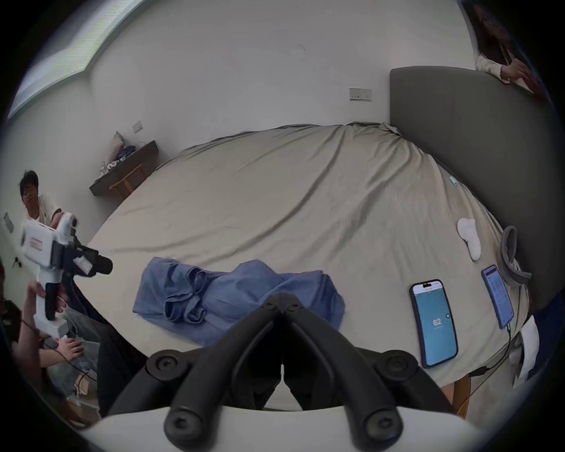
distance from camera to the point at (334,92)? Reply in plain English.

Relative to the camera, the point at (334,92) sits at a depth of 95.9 cm.

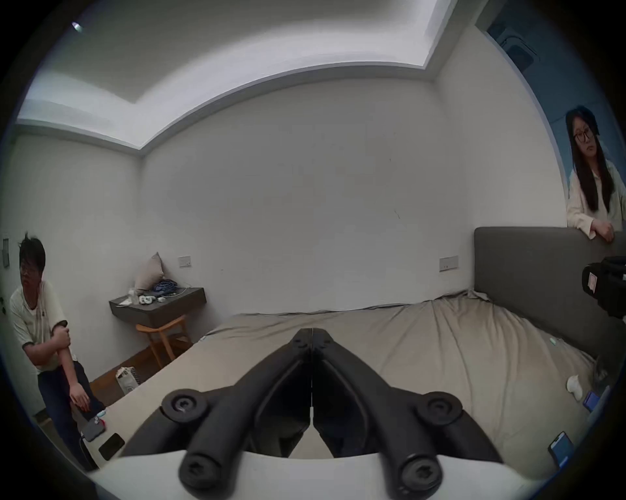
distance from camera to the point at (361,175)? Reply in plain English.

Relative to the camera, the point at (361,175) sits at a depth of 117.1 cm.

